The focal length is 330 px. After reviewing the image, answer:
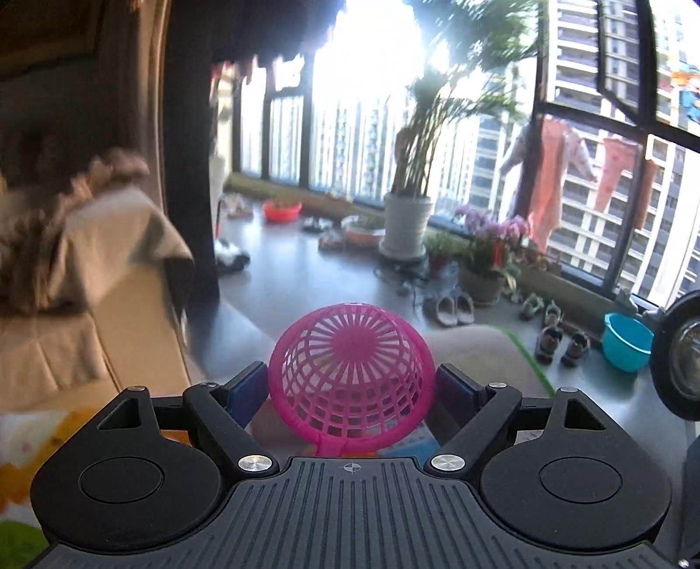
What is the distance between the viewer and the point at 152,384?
776 mm

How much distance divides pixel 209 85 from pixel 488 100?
145.1 cm

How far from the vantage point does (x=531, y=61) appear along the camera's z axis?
4.102 ft

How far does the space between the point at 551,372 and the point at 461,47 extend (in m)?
1.708

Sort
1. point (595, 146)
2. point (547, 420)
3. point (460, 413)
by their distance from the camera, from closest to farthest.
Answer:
point (547, 420) < point (460, 413) < point (595, 146)

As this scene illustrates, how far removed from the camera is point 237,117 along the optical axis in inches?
128.67

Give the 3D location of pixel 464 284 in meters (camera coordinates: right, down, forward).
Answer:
(0.608, -0.029, 1.684)

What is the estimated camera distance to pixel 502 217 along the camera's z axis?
1.649 m

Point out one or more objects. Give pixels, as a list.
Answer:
- pink plastic mesh basket [351,372]

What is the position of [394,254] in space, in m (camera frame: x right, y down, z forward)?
(0.267, -0.212, 1.962)

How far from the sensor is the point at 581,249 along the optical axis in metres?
1.552

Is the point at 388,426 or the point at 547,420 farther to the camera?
the point at 388,426

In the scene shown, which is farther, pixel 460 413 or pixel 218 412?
pixel 460 413

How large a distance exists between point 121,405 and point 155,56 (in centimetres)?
109.5

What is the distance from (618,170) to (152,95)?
2.136 meters

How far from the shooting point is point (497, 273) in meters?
1.554

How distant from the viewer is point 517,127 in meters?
1.555

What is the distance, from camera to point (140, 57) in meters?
0.651
